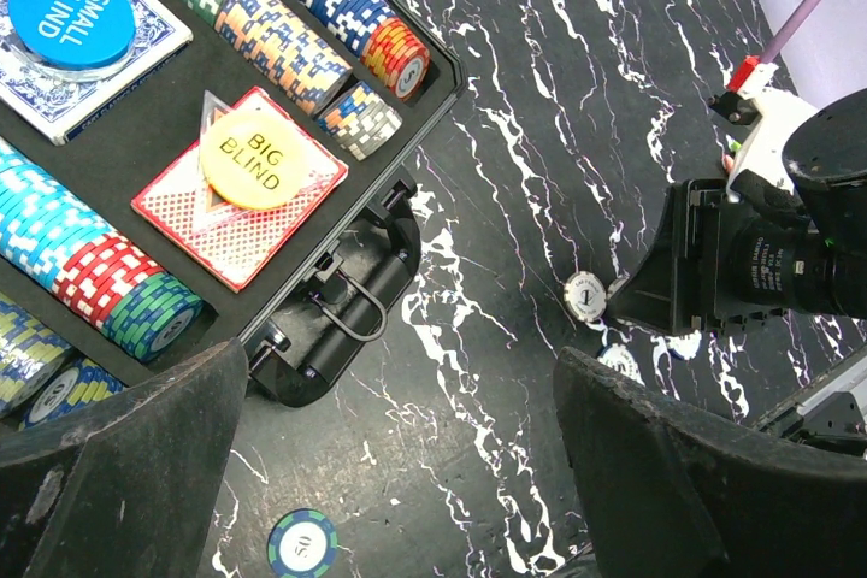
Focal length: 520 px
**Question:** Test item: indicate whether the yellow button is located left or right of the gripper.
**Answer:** left

